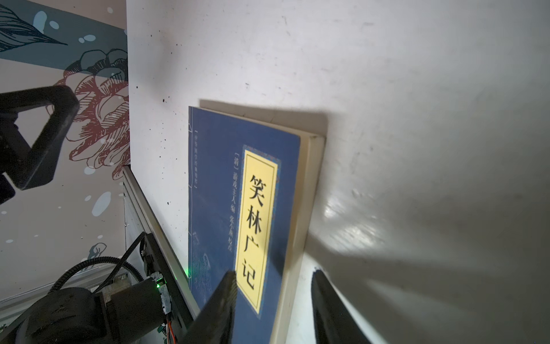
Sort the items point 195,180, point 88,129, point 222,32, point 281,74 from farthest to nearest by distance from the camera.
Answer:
point 88,129
point 195,180
point 222,32
point 281,74

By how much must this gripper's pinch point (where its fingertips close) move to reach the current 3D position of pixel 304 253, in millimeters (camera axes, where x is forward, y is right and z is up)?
(16, 19, 6)

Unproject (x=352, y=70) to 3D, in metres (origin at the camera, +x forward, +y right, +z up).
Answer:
(0.078, 0.032, 0.037)

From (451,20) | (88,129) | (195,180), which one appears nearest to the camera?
(451,20)

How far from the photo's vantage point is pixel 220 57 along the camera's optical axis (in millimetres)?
139

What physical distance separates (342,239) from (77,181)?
565mm

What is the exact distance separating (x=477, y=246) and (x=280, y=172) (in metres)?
0.074

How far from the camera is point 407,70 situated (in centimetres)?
6.7

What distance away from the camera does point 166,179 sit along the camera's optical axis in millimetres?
256

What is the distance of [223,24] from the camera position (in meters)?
0.133

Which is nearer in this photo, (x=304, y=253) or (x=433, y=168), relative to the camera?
(x=433, y=168)

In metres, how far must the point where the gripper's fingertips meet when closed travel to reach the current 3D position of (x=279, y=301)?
0.023

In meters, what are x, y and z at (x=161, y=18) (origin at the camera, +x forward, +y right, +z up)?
(0.211, -0.123, 0.154)

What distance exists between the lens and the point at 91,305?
0.233 meters

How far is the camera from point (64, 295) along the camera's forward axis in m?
0.227

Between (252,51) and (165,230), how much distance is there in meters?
0.269

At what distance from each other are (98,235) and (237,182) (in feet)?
1.928

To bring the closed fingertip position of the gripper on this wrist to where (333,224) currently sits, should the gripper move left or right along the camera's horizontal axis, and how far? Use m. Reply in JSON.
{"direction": "right", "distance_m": 0.030}

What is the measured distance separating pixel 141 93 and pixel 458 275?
37.8 cm

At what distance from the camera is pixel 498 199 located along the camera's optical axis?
0.187ft

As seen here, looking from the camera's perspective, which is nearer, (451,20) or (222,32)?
(451,20)

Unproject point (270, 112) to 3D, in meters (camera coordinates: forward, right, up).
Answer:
(0.114, -0.002, 0.031)

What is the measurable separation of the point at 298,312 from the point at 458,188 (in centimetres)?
10.5

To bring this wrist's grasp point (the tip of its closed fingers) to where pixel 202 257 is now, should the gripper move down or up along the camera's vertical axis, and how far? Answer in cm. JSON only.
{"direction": "down", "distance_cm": 2.6}

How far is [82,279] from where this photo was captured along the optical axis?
1.639 ft

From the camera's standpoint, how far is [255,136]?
10.7 centimetres

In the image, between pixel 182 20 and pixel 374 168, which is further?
pixel 182 20
